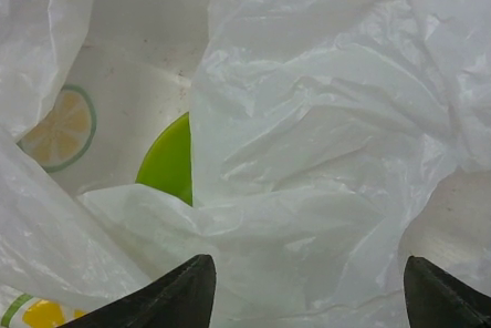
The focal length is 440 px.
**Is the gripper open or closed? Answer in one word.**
Open

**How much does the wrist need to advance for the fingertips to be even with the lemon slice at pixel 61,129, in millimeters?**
Close to 159 mm.

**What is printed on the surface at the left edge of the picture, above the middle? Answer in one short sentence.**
It is a round yellow citrus slice with a green rim.

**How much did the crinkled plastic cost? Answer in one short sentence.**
The photo can't tell us what it cost.

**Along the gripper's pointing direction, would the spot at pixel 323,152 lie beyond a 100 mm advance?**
Nope

